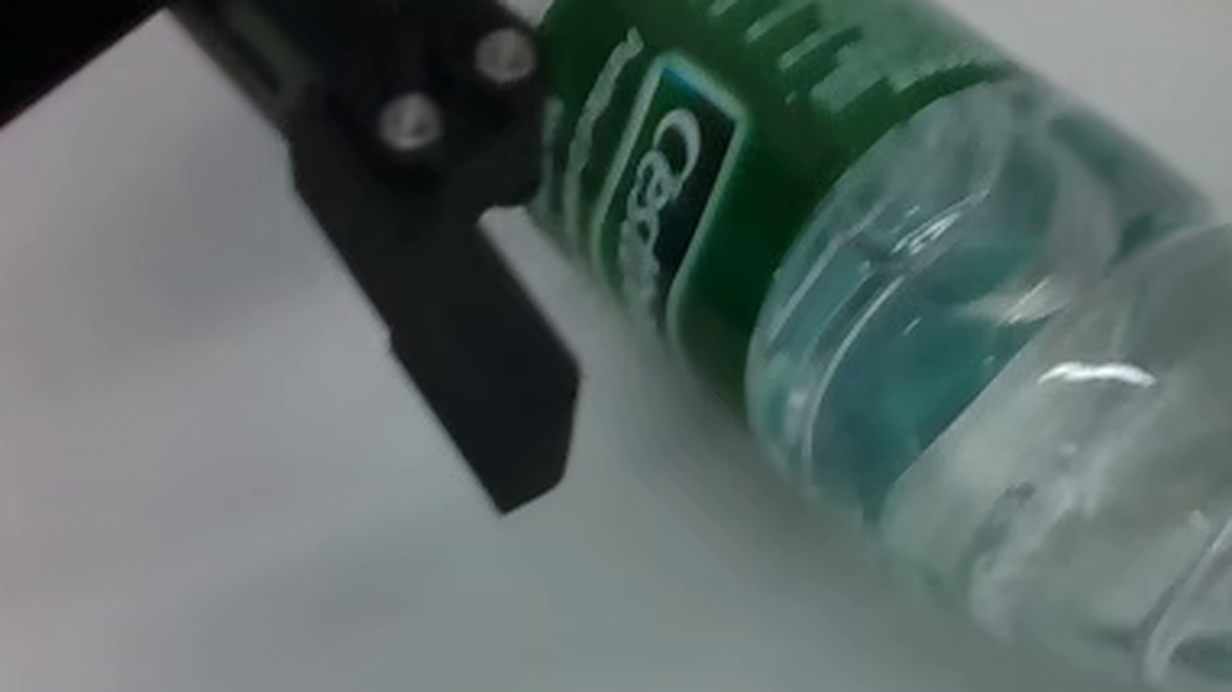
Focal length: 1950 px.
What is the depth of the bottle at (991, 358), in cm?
22.8
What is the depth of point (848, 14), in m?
0.239
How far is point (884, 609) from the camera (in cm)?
26.7
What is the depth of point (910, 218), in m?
0.224
